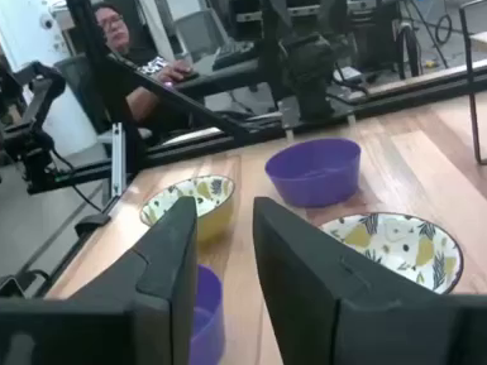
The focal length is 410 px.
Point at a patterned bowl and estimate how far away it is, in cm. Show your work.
Pixel: (404, 243)
Opposite edges: (350, 216), (460, 271)
Span in the image = √((460 - 350)² + (271 - 216)²) = 123 px
Physical span ≈ 9.6 cm
Depth = focal length × physical span / span in the image = 410 × 9.6 / 123 = 32.0 cm
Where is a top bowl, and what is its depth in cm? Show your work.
Pixel: (319, 179)
Opposite edges: (267, 173), (358, 173)
Span in the image = 358 - 267 = 91 px
Physical span ≈ 11.1 cm
Depth = focal length × physical span / span in the image = 410 × 11.1 / 91 = 50.0 cm
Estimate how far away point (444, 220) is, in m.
0.392
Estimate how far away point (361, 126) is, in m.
0.671
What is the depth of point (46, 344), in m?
0.036
